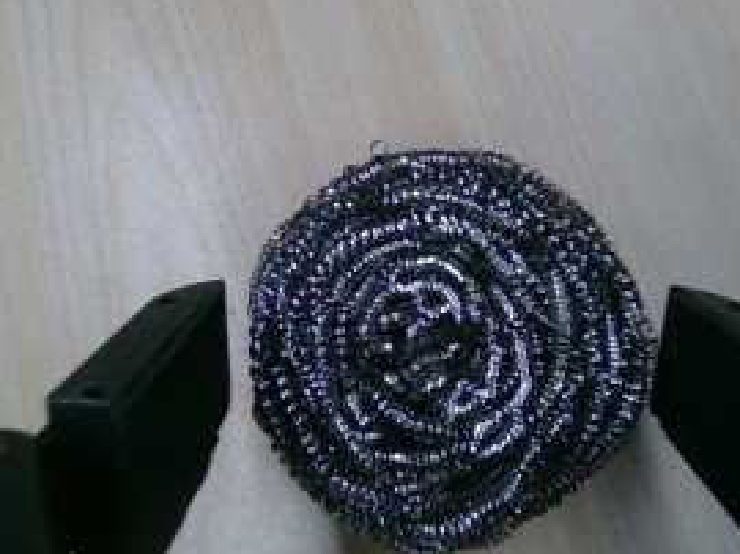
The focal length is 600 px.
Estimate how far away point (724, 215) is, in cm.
11.6
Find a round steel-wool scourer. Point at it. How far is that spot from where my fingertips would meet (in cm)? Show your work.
Where the fingertips would meet: pixel (429, 305), depth ≈ 11.2 cm
Round steel-wool scourer: pixel (448, 355), depth ≈ 8.0 cm
Forward = object depth − fingertip depth = 8.0 − 11.2 = -3.2 cm
Right of the fingertips ≈ 0.0 cm
Down from the fingertips ≈ 0.5 cm
Total distance = √(forward² + right² + down²) = √((-3.2)² + 0.0² + 0.5²) = 3.2 cm
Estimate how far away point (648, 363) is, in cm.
8.3
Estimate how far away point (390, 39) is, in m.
0.127
